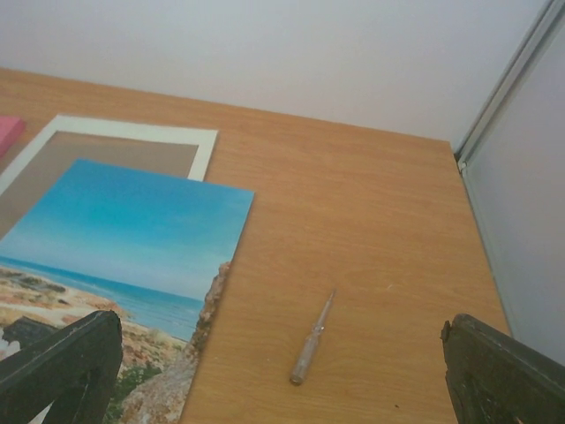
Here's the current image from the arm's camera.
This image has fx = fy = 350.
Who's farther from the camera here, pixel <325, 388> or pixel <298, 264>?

Comparing how far pixel <325, 388> and pixel <298, 264> are from the camera, the farther is pixel <298, 264>.

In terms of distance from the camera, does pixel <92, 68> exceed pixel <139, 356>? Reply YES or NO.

YES.

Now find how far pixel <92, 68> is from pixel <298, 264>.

The distance of pixel <298, 264> from pixel <92, 68> is about 599 mm.

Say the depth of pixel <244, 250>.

From the viewpoint of this photo, pixel <244, 250> is 479 mm away.

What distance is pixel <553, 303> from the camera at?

Looking through the camera, pixel <553, 303> is about 428 mm away.

